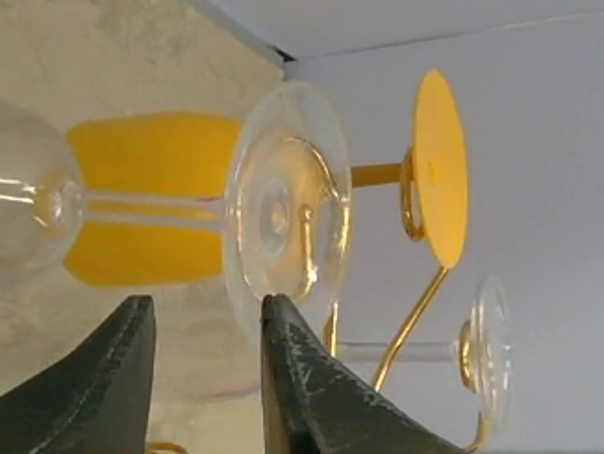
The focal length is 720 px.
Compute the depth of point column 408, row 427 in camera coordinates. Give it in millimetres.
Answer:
Roughly 83 millimetres
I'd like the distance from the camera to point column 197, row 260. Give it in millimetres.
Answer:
Roughly 285 millimetres
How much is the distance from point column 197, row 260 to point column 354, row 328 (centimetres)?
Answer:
Roughly 60.1 centimetres
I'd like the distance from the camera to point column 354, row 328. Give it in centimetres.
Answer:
Roughly 86.8 centimetres
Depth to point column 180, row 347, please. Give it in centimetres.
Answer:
Roughly 69.2 centimetres
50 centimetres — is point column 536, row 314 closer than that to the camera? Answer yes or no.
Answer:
No
